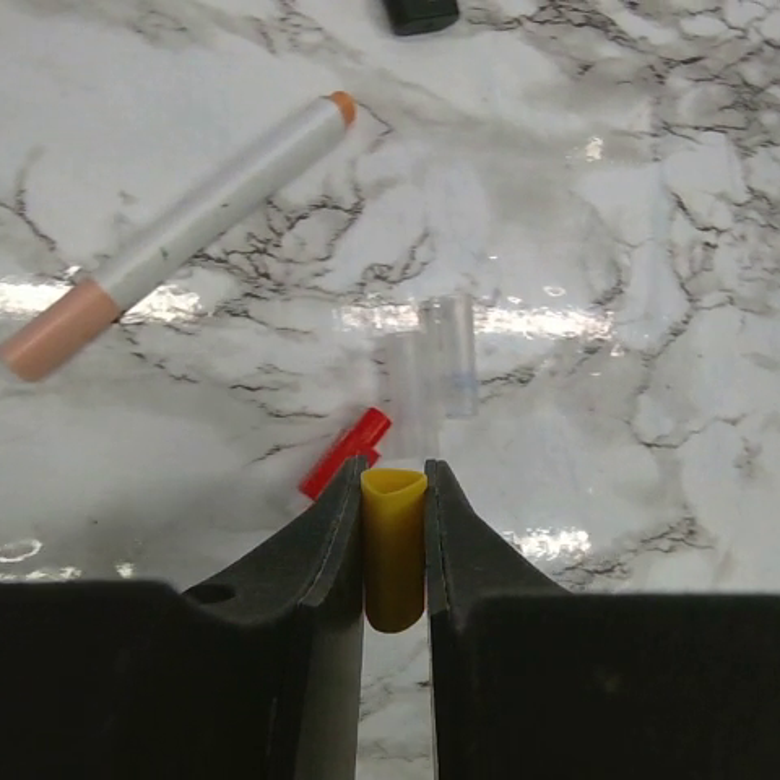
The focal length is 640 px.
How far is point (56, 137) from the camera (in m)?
0.173
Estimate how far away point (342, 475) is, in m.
0.134
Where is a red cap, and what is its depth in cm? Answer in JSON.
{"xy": [363, 437], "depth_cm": 19.3}
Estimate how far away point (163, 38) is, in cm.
18.3
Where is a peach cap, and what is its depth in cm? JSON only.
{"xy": [73, 320], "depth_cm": 16.6}
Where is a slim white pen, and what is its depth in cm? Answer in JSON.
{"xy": [272, 161], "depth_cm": 19.2}
